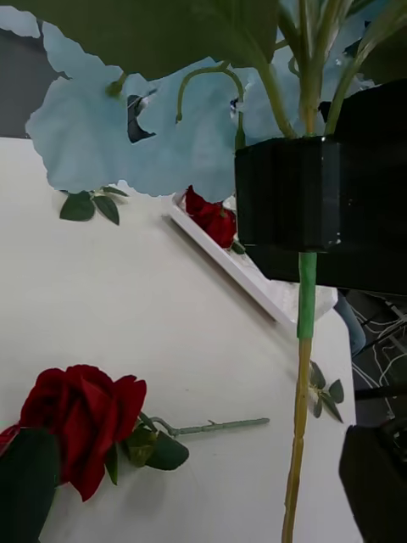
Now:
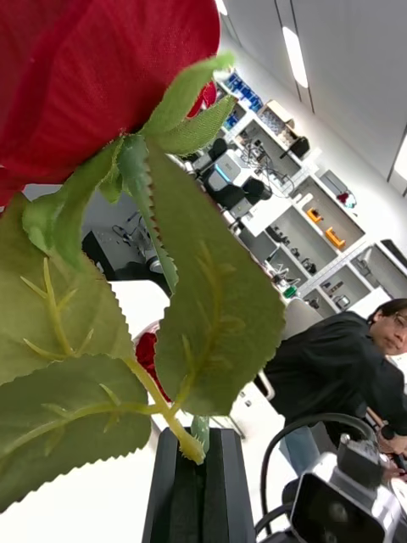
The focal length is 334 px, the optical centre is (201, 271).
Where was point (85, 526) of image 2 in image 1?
[186, 335]
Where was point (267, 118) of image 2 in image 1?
out of view
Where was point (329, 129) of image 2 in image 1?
out of view
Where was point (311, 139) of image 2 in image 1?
out of view
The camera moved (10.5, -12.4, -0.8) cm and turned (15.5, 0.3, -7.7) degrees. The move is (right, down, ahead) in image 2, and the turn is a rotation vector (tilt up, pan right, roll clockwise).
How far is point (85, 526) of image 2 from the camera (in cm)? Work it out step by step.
Match in image 1: (186, 335)
Lens distortion: too large to triangulate
Depth ≈ 41.4 cm
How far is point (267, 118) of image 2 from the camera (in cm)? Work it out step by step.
Match in image 1: out of view, so can't triangulate
Depth ≈ 572.5 cm
